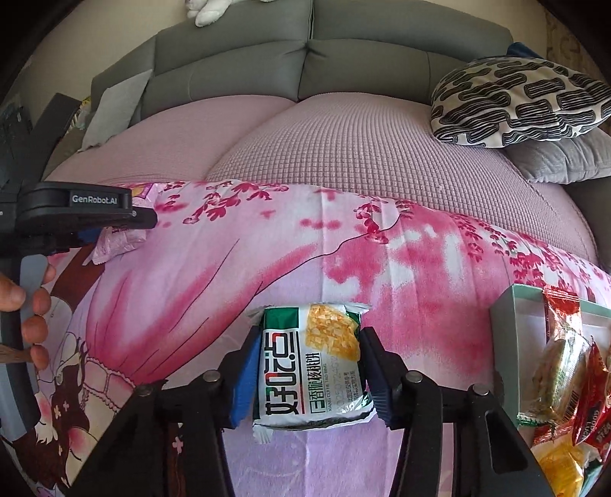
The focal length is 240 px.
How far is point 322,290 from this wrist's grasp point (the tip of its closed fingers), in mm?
32

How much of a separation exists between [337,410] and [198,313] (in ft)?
0.35

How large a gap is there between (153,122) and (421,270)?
0.85 meters

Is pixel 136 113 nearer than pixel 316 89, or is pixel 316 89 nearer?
pixel 316 89

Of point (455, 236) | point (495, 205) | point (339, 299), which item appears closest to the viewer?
point (339, 299)

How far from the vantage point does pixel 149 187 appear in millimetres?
196

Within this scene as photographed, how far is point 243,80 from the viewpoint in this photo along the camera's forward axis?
578 millimetres

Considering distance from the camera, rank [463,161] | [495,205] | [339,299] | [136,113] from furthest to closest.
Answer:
[136,113]
[463,161]
[495,205]
[339,299]

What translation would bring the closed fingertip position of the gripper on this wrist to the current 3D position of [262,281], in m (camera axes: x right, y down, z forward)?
(-0.033, -0.028, 0.026)

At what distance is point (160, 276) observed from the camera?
0.16m

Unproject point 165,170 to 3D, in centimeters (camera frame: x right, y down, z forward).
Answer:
(-24.3, -16.8, 31.6)

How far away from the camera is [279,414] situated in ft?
0.29

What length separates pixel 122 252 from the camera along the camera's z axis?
16.7 centimetres

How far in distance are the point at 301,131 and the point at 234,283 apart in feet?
0.89

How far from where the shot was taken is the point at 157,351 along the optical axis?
12.4cm

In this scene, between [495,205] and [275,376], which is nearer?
[275,376]

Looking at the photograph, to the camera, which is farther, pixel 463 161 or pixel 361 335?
pixel 463 161

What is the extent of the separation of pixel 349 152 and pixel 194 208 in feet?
0.63

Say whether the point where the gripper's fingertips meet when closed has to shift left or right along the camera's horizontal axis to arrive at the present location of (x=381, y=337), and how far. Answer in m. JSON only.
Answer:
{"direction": "right", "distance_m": 0.041}

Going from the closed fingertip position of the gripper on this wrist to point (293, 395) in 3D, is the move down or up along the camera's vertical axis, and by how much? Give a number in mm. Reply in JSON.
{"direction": "down", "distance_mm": 19}

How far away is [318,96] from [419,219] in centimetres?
57.8

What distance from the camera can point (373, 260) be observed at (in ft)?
0.53

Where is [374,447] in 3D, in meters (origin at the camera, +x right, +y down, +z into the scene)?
(0.033, 0.091, 0.092)

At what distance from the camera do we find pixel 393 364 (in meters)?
0.08

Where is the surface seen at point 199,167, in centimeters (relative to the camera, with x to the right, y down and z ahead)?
(-18.1, -16.8, 32.7)

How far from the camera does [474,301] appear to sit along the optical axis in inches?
5.43

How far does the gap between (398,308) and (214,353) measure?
4.59 inches
